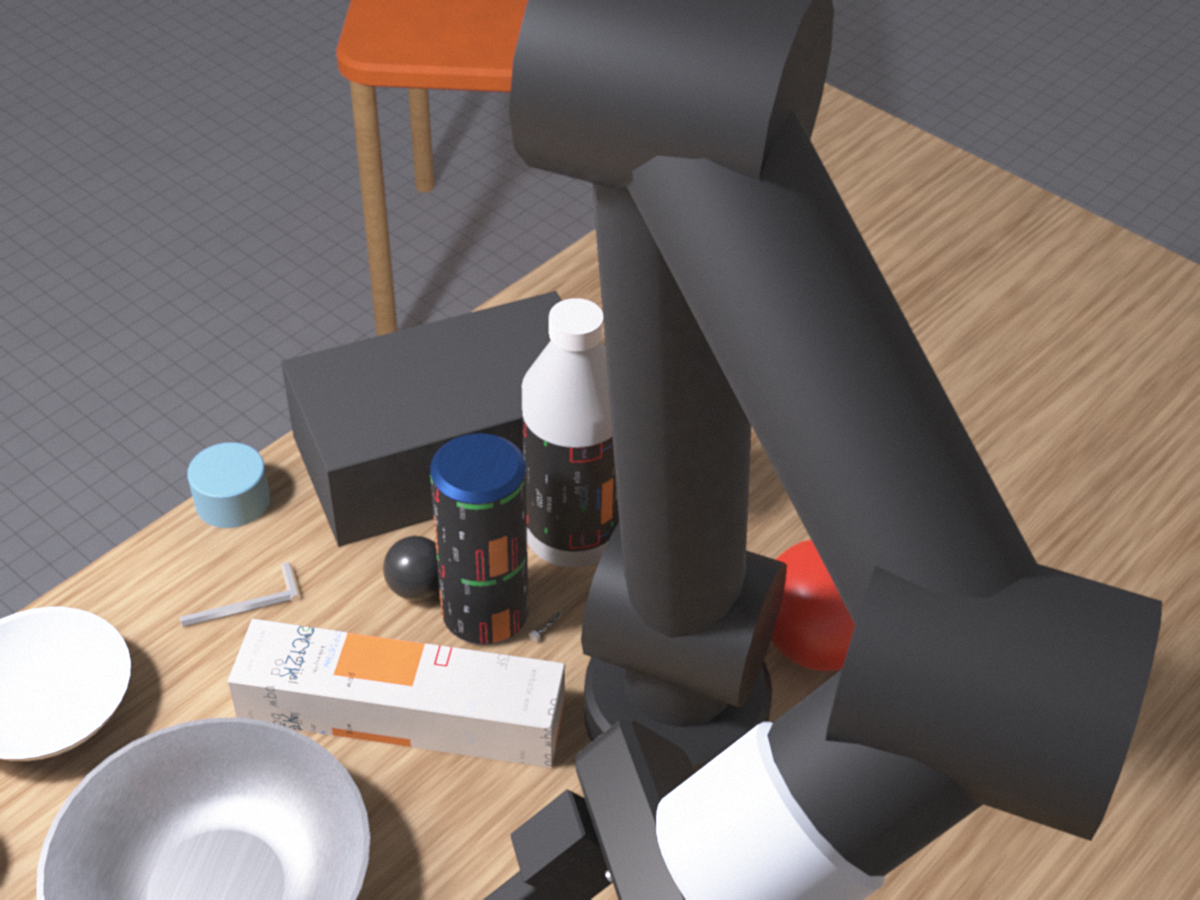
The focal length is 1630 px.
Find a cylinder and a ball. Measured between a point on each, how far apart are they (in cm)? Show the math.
Cylinder: at (229, 485), depth ≈ 102.7 cm
Ball: at (412, 568), depth ≈ 97.7 cm
Gap in the image plane ≈ 13.0 cm
Depth gap = 102.7 - 97.7 = 5.0 cm
Distance = sqrt(gap in the image plane^2 + depth gap^2) = sqrt(13.0^2 + 5.0^2) = 13.9 cm
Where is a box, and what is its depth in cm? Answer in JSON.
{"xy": [408, 409], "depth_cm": 102.0}
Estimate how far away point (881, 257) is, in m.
1.25
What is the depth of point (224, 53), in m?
2.65
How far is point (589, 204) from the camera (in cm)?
238.7
